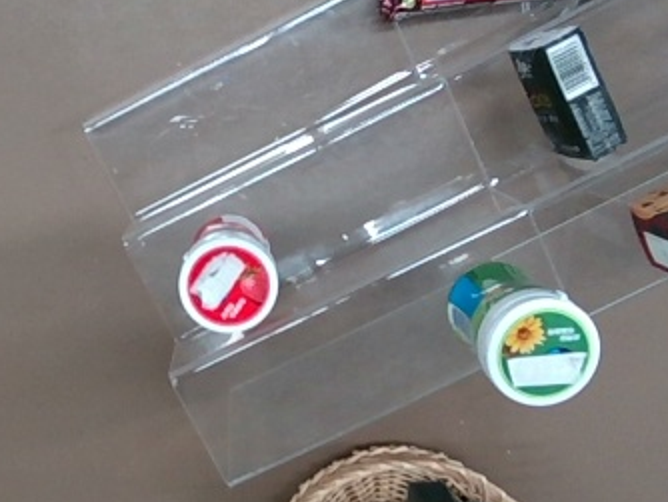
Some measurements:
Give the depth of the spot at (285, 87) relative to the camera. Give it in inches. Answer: 21.8
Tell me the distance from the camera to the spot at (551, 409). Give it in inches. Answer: 24.8
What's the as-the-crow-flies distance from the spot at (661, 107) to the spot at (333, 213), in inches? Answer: 9.4
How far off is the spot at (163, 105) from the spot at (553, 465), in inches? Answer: 15.9
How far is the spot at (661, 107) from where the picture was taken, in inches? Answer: 22.9
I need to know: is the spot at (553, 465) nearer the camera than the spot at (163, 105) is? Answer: No
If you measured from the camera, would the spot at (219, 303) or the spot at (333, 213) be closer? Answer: spot at (219, 303)
